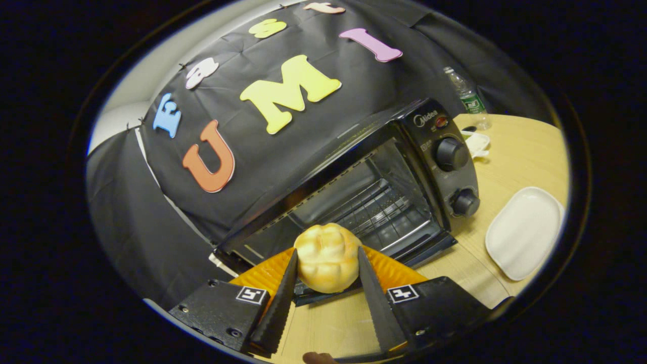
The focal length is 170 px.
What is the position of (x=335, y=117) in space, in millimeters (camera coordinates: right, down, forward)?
(42, -287, 555)

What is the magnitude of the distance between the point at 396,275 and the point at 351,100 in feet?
2.040

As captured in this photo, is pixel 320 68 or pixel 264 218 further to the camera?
pixel 320 68

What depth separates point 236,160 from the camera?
0.640 metres

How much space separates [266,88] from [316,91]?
0.740 feet

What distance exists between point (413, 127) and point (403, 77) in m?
0.619

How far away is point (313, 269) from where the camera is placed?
0.367ft

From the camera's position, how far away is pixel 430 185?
0.482ft

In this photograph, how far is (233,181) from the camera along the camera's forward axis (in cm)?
66.7

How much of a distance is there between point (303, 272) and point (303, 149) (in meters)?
0.546

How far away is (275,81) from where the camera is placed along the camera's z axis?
536 millimetres

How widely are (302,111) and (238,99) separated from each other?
1.091ft

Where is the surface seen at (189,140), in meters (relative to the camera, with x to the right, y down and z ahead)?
(-0.730, -0.278, 0.615)

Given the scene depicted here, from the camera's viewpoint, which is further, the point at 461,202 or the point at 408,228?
the point at 408,228

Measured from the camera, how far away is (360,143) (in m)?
0.128

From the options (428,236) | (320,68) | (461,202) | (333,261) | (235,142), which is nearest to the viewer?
(333,261)

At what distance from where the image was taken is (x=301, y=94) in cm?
54.6

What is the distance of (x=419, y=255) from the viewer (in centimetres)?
18.0

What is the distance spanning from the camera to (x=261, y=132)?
1.970 feet

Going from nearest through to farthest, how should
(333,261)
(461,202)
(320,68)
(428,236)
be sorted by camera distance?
(333,261)
(461,202)
(428,236)
(320,68)

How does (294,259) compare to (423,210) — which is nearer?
(294,259)

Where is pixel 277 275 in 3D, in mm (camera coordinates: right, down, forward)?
(-31, 68, 89)

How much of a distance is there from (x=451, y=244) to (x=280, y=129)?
0.654 m
